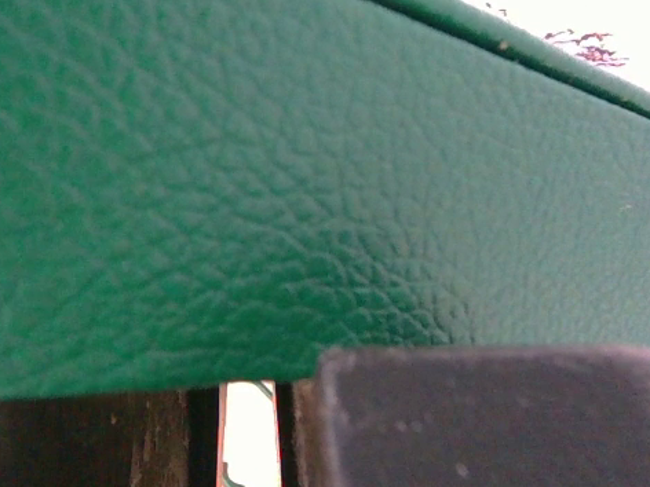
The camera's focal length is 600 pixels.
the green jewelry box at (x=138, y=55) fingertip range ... 4.3in
